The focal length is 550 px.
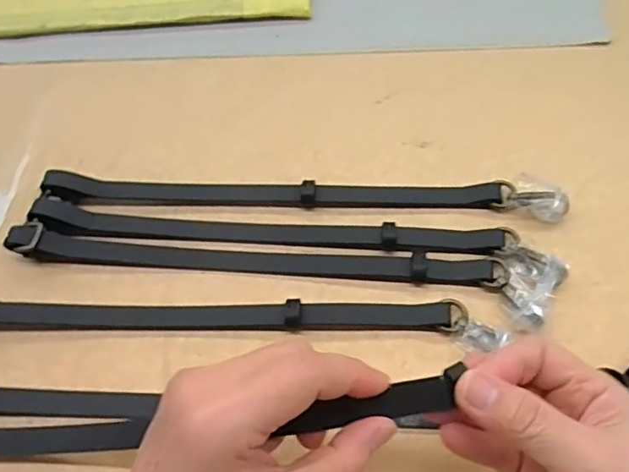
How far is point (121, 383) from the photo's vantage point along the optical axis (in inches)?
13.98

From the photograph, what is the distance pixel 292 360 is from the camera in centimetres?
22.5

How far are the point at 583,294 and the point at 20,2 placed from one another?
56.5 cm

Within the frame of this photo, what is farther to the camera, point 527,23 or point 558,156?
point 527,23

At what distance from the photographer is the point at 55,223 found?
0.405 metres

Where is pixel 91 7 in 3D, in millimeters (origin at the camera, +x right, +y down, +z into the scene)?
(-209, -215, 536)

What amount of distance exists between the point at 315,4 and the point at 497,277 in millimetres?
316

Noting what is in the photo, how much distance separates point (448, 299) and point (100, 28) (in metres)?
0.403

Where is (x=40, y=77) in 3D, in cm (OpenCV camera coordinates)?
(-24.2, -14.1, 50.8)

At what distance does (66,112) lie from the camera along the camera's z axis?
18.63 inches

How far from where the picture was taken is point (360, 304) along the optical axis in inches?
14.56

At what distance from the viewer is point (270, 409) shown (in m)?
0.216

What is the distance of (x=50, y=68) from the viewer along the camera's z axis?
511 millimetres

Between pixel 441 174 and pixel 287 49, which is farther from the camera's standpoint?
pixel 287 49

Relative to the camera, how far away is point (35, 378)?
1.186 feet

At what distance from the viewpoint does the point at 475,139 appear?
16.90 inches

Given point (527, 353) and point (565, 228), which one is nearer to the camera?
point (527, 353)

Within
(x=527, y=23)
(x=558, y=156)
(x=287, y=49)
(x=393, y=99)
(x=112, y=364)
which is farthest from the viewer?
(x=527, y=23)

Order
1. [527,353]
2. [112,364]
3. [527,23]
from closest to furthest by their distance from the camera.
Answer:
[527,353], [112,364], [527,23]

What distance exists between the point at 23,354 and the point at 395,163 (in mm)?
288

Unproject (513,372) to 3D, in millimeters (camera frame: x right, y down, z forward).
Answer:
(94, 65, 255)

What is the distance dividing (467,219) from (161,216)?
223mm

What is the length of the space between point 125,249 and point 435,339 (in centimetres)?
22.4
